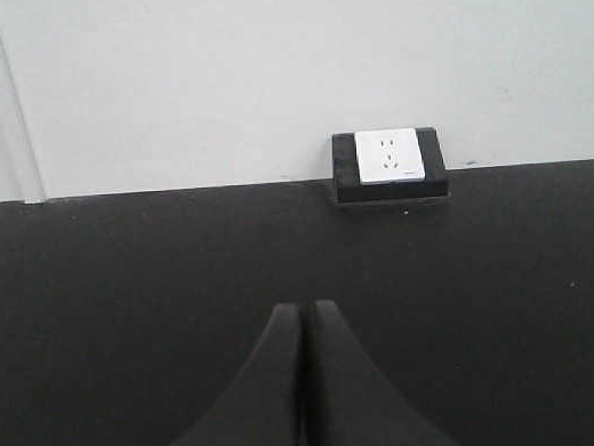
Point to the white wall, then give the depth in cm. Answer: (295, 52), 74 cm
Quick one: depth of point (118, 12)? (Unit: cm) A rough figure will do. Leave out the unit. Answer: 71
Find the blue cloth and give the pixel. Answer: Blue cloth not visible.
